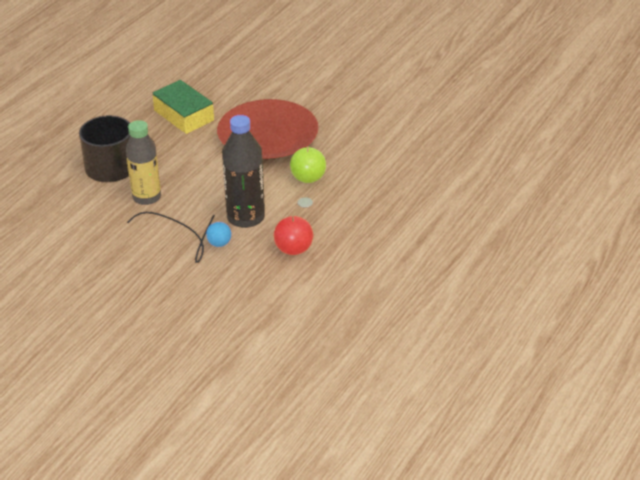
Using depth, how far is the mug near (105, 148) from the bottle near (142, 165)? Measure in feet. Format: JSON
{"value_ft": 0.3}
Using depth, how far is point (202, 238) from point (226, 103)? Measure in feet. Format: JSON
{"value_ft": 1.3}
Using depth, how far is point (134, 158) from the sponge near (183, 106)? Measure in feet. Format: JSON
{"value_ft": 0.8}
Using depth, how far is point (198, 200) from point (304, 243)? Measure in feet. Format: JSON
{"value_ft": 0.8}
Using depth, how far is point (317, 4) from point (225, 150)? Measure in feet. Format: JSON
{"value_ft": 2.3}
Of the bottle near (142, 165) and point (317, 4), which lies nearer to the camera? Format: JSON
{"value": "bottle near (142, 165)"}
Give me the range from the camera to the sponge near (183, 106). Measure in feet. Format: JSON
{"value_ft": 7.6}
